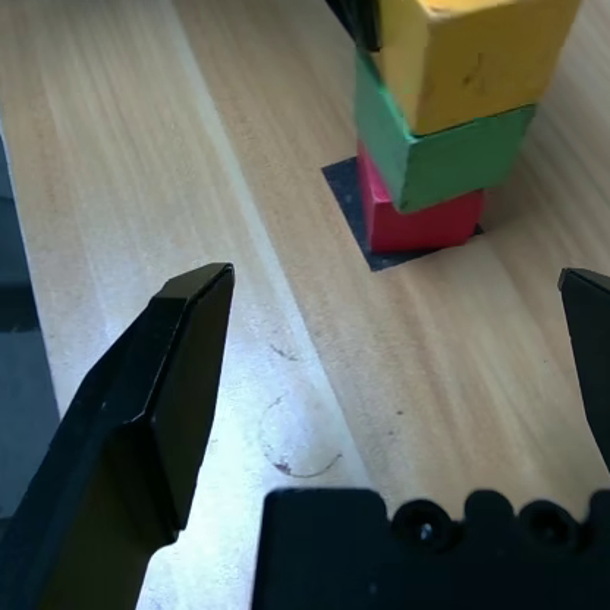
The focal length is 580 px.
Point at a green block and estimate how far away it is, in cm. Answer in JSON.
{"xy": [439, 166], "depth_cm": 18.0}
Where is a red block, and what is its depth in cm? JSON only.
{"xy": [446, 225], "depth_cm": 22.4}
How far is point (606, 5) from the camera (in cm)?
30.5
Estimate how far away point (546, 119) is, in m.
0.272
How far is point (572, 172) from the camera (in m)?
0.258
